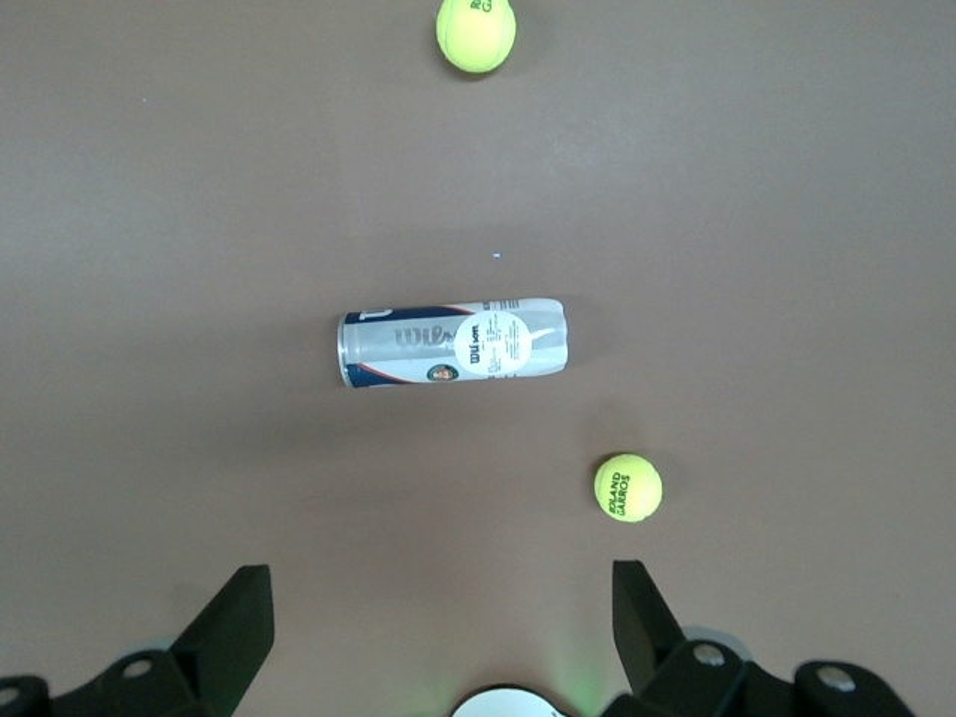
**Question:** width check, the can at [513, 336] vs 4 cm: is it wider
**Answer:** yes

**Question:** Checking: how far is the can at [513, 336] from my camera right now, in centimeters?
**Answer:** Maybe 53.1 cm.

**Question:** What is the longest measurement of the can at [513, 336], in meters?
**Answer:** 0.210 m.

